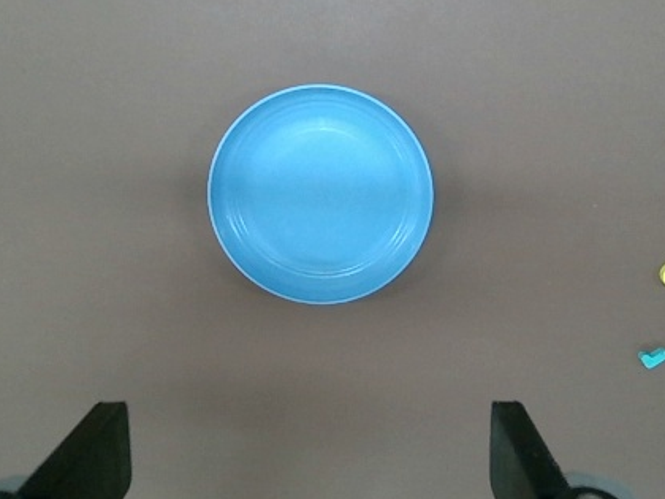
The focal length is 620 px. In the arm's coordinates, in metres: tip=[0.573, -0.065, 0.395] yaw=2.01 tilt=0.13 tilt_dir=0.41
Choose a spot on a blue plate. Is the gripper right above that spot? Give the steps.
Blue plate: pixel (319, 179)
Spot straight below the gripper: (339, 155)
Gap right in the image ≈ -0.019 m
Gap up in the image ≈ -0.022 m
Image right, in the arm's axes = (cos(yaw), sin(yaw)) = (cos(2.01), sin(2.01)) = (-0.425, 0.905)
Image up, in the arm's axes = (-sin(yaw), cos(yaw)) = (-0.905, -0.425)
Move = gap right · image right + gap up · image up = -0.019 · (-0.425, 0.905) + (-0.022) · (-0.905, -0.425) = (0.028, -0.008) m
New position = tip + move = (0.573, -0.065) + (0.028, -0.008) = (0.601, -0.073) m
Length of the move = √(0.028² + (-0.008)²) = 0.029 m
Lined up (within 0.02 m)? 0.029 ≥ 0.02, so no
